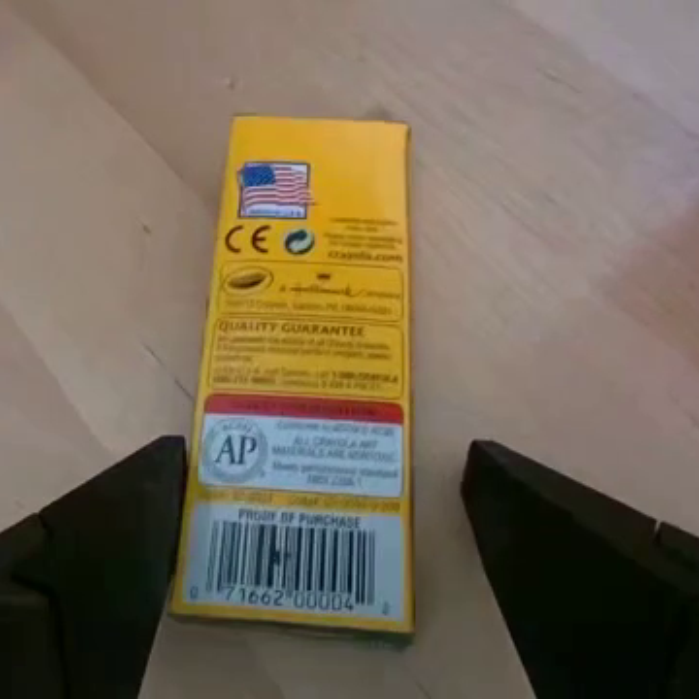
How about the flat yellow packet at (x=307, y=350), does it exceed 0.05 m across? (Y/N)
N

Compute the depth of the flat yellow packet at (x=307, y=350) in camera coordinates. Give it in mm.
It's roughly 114 mm from the lens.

